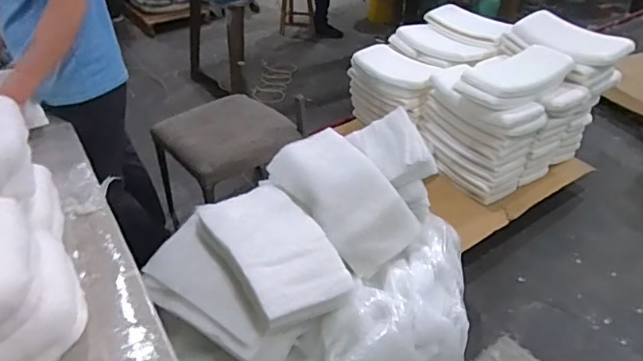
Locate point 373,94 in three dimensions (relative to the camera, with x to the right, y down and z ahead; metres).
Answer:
(0.245, -0.408, 2.317)

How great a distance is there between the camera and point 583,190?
7.239 ft

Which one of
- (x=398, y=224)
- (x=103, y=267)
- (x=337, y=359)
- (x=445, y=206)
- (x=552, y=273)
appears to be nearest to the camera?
(x=103, y=267)

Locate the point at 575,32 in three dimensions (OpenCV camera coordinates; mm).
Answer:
(993, -575, 1885)

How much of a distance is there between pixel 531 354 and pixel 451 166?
2.663 ft

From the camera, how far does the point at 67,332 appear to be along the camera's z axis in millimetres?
761

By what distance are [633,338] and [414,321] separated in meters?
0.82

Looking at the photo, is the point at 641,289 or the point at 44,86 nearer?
the point at 44,86

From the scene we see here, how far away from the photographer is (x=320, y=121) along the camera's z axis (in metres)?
2.63

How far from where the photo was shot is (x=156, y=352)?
81.6cm

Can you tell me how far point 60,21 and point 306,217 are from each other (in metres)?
0.80

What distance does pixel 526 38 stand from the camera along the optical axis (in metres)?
2.05

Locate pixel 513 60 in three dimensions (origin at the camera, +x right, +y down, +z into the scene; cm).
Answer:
(79.8, -49.9, 201.2)

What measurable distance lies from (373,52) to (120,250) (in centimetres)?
165.0

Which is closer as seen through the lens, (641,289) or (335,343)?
(335,343)

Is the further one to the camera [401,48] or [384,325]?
[401,48]

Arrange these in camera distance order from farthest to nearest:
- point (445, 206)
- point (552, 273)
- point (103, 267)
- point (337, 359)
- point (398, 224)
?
point (445, 206) > point (552, 273) > point (398, 224) > point (337, 359) > point (103, 267)

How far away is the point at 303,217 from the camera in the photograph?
1.38 meters

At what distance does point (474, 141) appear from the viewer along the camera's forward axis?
77.07 inches

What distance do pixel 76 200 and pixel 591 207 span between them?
195.6cm

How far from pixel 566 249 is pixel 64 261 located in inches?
70.48

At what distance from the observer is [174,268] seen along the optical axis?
4.756ft

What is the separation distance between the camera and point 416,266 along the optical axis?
4.685 ft
